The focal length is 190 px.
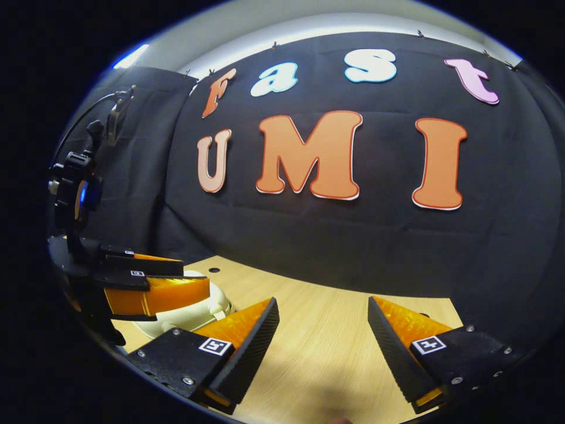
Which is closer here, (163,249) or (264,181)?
(264,181)

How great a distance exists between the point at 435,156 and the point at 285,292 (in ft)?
2.268

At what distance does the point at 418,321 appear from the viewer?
0.077m

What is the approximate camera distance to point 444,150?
1.164 ft

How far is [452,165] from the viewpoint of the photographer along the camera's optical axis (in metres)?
0.349

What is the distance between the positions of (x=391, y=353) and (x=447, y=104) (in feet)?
2.216

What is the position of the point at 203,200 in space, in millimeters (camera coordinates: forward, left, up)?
(882, 391, 65)

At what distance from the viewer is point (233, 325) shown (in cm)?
10.1

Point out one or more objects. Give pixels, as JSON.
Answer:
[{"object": "rounded suitcase", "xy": [195, 315]}]

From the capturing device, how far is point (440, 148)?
0.360 metres

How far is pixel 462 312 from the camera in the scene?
36.0cm

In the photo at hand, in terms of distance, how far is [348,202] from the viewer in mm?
530

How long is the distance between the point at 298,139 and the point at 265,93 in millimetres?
326

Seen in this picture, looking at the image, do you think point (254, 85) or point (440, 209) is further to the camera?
point (254, 85)

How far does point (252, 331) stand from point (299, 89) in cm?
75.5

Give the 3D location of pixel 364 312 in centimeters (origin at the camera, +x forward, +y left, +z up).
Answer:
(46.6, -23.4, -35.1)

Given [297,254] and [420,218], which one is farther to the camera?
[297,254]

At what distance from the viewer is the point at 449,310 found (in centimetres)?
35.1
